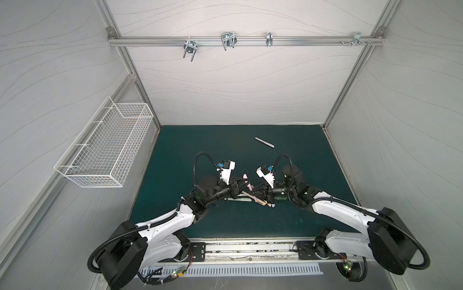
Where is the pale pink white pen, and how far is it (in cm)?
(265, 142), 115.0 cm
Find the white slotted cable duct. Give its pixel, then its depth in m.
(263, 269), 0.719 m
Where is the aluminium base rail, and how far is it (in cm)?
(225, 252), 76.3 cm
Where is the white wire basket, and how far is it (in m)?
(106, 147), 0.713 m
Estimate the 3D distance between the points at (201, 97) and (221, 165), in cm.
56.4
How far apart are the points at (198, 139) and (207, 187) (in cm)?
61.5
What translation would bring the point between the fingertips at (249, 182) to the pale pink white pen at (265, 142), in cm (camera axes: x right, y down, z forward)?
13.5, -17.1, 40.3
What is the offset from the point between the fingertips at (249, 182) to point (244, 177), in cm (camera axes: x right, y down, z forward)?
-2.1, -2.4, -1.0
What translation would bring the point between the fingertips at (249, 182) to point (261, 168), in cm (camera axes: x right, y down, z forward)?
4.6, -6.5, -2.9
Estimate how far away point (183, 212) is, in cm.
57.0
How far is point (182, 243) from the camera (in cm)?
63.7
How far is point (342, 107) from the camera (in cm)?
111.9
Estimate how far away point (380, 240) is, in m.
0.420
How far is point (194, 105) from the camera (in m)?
1.132
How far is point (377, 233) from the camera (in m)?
0.421
